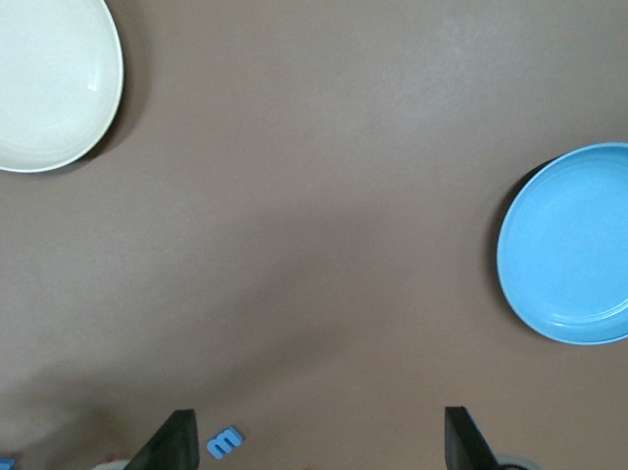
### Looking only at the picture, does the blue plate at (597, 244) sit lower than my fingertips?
No.

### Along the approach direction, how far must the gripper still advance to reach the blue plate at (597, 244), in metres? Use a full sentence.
The approach depth from the fingertips to the blue plate at (597, 244) is about 0.261 m.

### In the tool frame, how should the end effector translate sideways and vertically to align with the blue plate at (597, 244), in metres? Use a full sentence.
The in-plane displacement from the gripper axis to the blue plate at (597, 244) amounts to 0.263 m to the right and 0.047 m up.

